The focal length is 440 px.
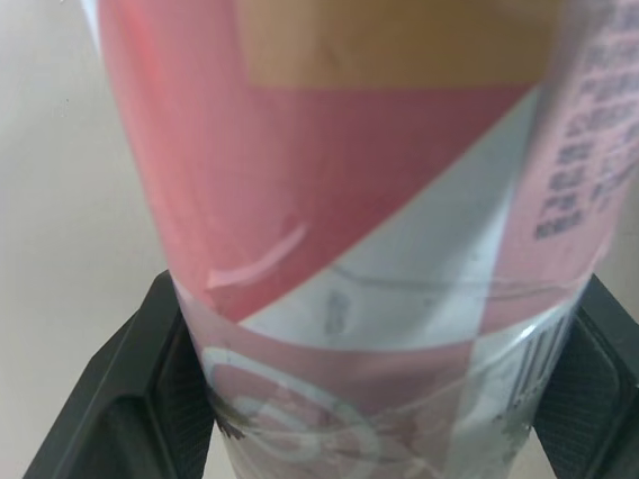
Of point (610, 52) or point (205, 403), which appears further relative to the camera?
point (205, 403)

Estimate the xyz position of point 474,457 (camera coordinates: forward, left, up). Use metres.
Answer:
(0.062, -0.022, -0.031)

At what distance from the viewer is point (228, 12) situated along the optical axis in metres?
0.042

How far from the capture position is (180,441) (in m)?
0.063

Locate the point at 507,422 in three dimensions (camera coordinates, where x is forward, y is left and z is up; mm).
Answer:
(62, -27, -26)

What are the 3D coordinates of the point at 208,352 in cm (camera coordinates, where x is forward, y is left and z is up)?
(6.1, 1.5, -1.6)

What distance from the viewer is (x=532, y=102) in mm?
46

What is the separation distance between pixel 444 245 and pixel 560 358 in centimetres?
3.1

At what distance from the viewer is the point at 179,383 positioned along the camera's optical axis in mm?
63

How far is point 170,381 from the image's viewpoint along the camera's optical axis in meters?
0.060

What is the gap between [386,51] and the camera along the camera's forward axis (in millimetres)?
42

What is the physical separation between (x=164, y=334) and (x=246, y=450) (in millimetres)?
22

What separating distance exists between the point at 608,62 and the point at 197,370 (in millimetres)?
67

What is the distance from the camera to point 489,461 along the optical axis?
0.065 metres

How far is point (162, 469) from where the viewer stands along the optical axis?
0.201 ft

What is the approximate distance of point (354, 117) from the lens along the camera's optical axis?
0.045 m

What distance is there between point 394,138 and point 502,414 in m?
0.042

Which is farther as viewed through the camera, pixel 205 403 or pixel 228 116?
pixel 205 403

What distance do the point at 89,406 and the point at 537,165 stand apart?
63 millimetres

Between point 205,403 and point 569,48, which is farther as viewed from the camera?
point 205,403
